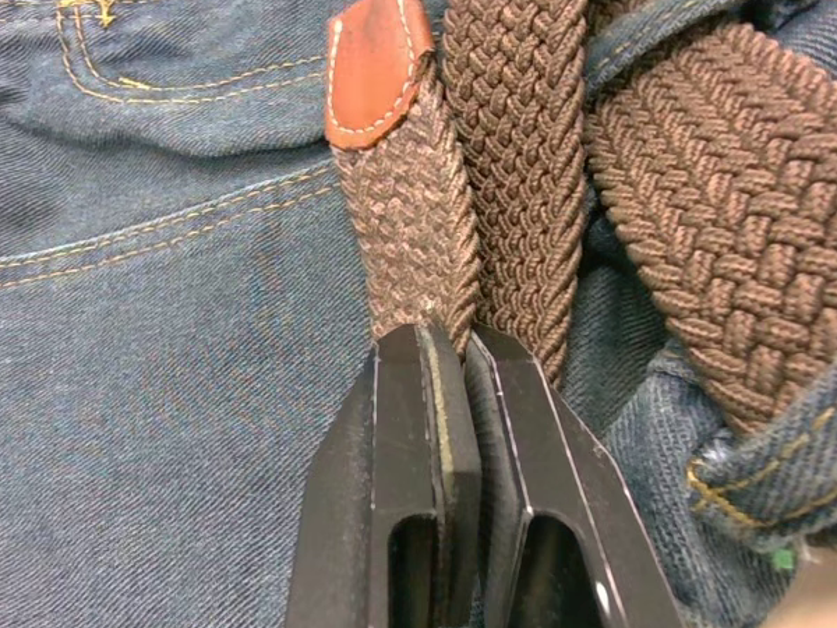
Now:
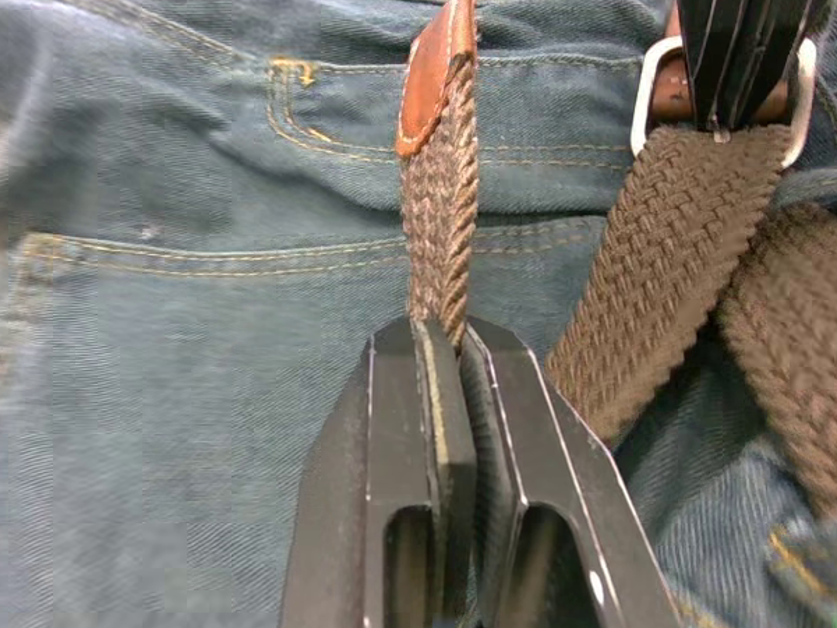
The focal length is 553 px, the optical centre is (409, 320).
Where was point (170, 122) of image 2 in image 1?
out of view
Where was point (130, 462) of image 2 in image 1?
out of view
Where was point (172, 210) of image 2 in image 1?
out of view
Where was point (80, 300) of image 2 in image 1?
out of view
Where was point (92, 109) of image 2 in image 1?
out of view
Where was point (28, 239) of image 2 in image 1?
out of view
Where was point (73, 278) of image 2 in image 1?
out of view
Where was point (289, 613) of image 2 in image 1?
on the gripper
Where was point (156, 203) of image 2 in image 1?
out of view
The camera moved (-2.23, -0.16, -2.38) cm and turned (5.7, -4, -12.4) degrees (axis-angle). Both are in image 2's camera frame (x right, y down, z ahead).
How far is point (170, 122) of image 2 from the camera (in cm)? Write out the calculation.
In image 1: out of view, so can't triangulate
Estimated depth ≈ 20.1 cm
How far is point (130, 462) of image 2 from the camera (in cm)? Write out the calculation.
In image 1: out of view, so can't triangulate
Estimated depth ≈ 15.1 cm
